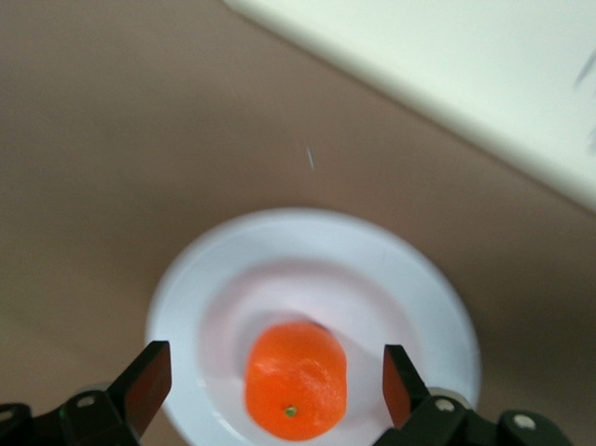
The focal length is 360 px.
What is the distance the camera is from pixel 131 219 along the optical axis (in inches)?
10.61

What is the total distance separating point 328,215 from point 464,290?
4.04 inches

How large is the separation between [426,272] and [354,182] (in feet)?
0.239

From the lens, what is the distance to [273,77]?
0.757 feet

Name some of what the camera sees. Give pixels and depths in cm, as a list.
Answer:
- plate [232, 279]: 24.2 cm

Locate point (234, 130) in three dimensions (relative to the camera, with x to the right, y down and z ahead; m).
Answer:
(-0.042, -0.062, 0.242)

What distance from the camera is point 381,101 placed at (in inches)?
8.77

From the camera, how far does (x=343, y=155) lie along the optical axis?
23.4 centimetres

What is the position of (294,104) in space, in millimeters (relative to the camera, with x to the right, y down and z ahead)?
(-2, -76, 232)

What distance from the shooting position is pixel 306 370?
0.689 ft

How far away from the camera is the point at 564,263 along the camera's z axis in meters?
0.223

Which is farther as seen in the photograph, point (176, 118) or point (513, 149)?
point (176, 118)

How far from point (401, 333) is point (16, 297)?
31.2 cm

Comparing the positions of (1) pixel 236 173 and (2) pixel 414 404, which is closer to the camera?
(2) pixel 414 404

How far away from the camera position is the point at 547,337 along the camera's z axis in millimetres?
234

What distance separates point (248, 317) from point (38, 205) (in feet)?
0.614

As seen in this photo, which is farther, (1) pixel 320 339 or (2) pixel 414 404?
(1) pixel 320 339

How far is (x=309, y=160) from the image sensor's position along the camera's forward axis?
239 mm
